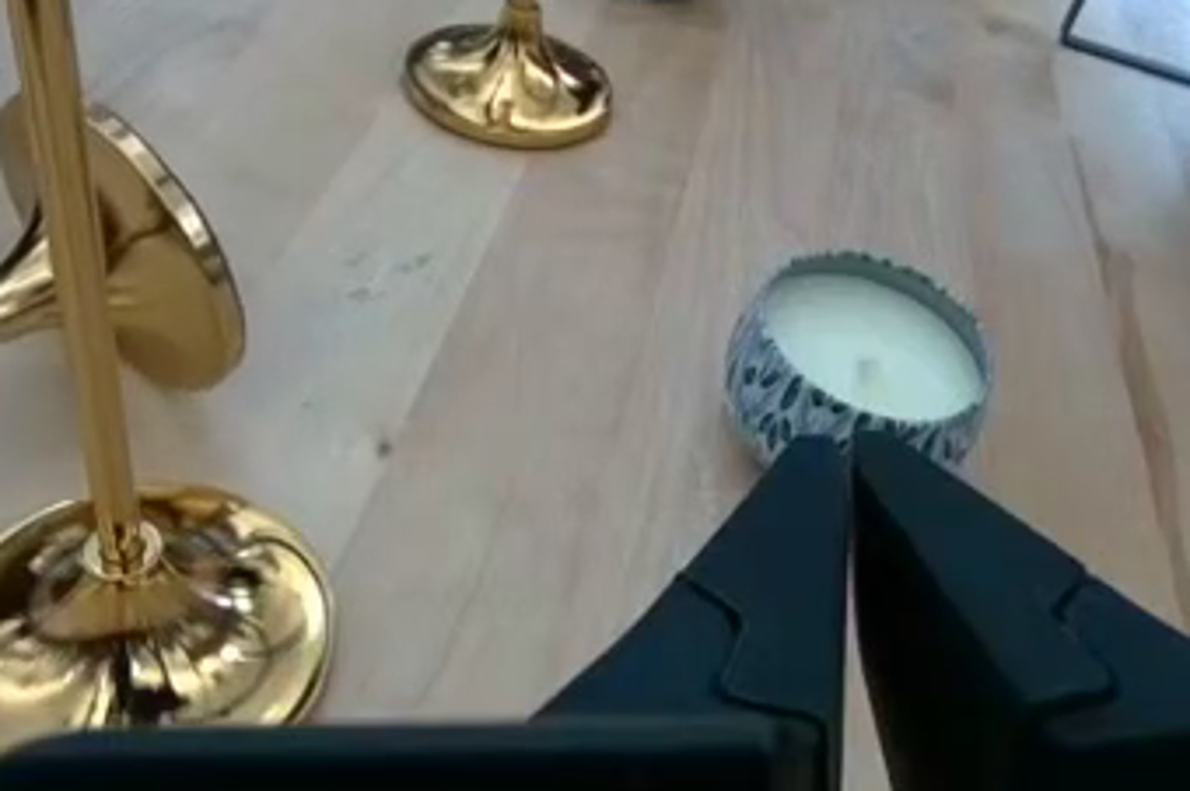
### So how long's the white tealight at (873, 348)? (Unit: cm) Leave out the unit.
5

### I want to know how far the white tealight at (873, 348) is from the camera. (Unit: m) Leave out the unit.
0.27

